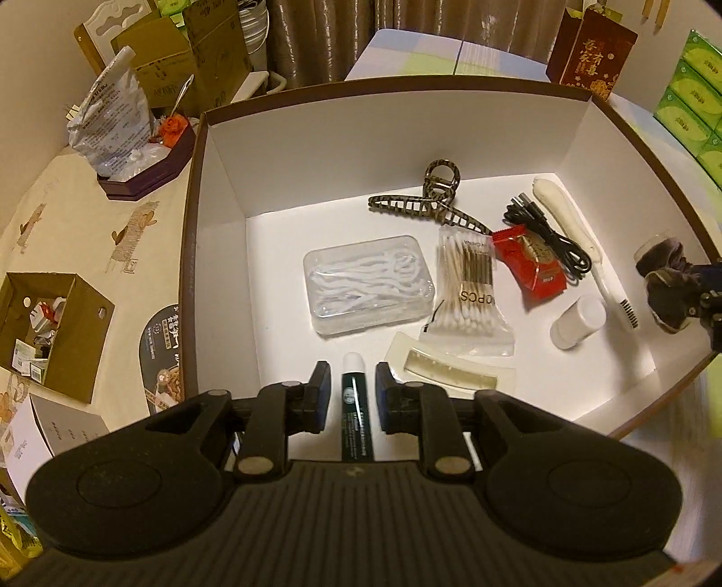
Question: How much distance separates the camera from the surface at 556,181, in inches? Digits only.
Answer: 12.1

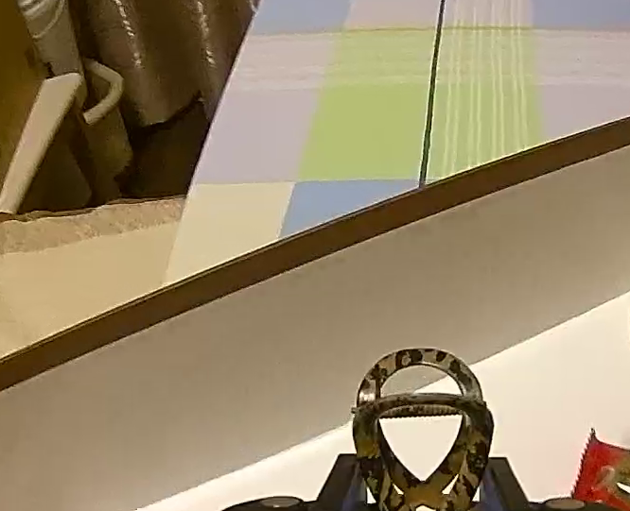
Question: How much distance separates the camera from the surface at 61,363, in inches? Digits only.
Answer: 8.5

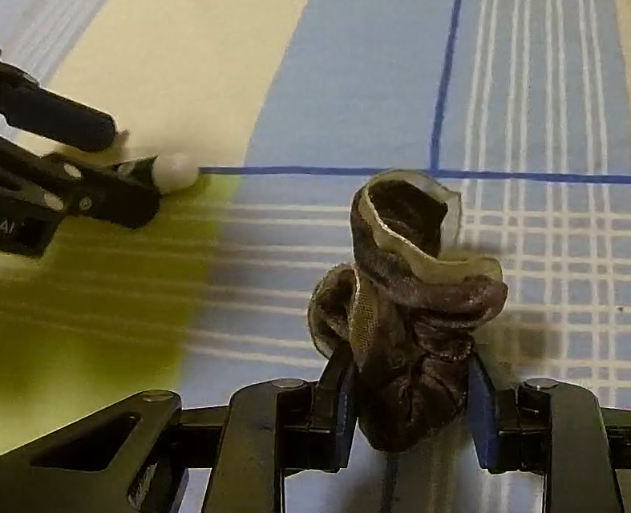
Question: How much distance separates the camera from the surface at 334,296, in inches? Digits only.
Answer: 5.8

